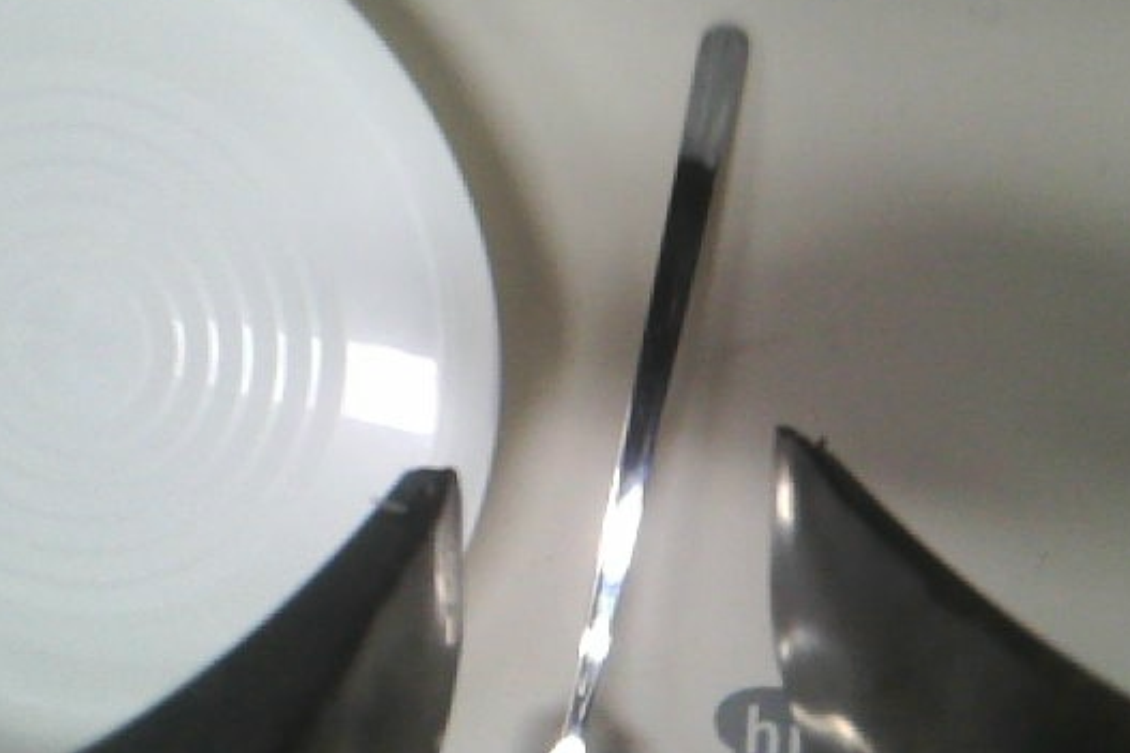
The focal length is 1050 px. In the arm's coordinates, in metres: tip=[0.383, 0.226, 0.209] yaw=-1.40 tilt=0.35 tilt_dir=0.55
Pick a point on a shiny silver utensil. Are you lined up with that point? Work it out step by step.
Shiny silver utensil: pixel (678, 254)
Where the gripper would land: (687, 400)
Error right in the picture ≈ 0.000 m
Error up in the picture ≈ 0.028 m
Picture right, in the arm's axes = (cos(yaw), sin(yaw)) = (cos(-1.40), sin(-1.40)) = (0.170, -0.985)
Picture up, in the arm's axes = (-sin(yaw), cos(yaw)) = (0.985, 0.170)
Move = error right × picture right + error up × picture up = 0.000 × (0.170, -0.985) + 0.028 × (0.985, 0.170) = (0.028, 0.005) m
New position = tip + move = (0.383, 0.226) + (0.028, 0.005) = (0.411, 0.231) m
Length of the move = √(0.028² + 0.005²) = 0.028 m
Lined up (within 0.02 m)? 0.028 ≥ 0.02, so no
